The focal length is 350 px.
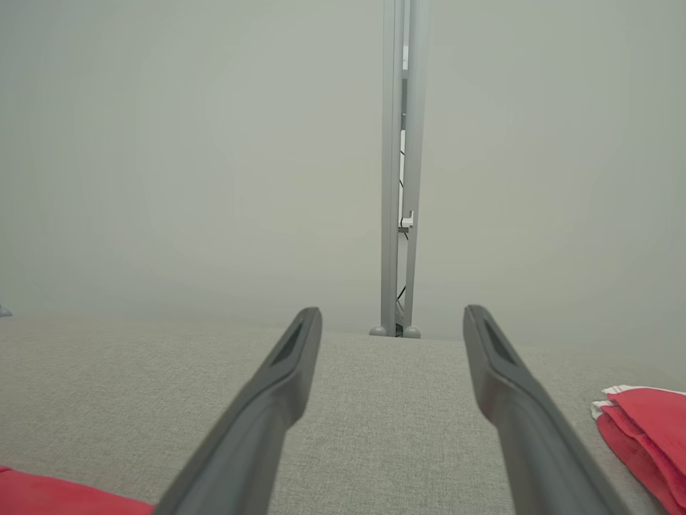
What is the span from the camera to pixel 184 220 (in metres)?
0.797

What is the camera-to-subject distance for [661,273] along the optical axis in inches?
24.01

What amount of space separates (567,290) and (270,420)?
75.8cm

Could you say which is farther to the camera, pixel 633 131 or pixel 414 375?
pixel 633 131

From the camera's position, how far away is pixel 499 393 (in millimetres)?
74

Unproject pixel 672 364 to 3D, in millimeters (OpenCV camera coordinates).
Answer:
(703, 226, 644)

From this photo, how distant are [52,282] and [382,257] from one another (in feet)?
2.566

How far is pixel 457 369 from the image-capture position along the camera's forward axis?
38.9cm

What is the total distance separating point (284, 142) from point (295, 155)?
0.100ft

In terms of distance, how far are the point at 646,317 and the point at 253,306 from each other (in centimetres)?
84.0

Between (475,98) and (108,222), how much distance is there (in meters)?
0.796

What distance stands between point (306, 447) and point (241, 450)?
24.7cm

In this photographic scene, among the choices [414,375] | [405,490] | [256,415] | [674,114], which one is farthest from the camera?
[674,114]

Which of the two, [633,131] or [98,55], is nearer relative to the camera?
[633,131]

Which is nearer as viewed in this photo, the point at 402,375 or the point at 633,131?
the point at 402,375

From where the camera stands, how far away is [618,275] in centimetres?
63.2

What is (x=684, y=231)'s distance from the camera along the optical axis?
58.3 cm

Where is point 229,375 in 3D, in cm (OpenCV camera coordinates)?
(-12.1, 12.7, 38.8)

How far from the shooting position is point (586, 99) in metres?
0.579

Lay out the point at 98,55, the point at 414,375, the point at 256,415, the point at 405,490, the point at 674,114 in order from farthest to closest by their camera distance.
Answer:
the point at 98,55
the point at 674,114
the point at 414,375
the point at 405,490
the point at 256,415

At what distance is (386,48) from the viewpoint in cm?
64.2

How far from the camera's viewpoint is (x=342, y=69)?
2.183 ft

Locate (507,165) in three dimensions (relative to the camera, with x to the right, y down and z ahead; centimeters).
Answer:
(30.6, -17.2, 63.8)
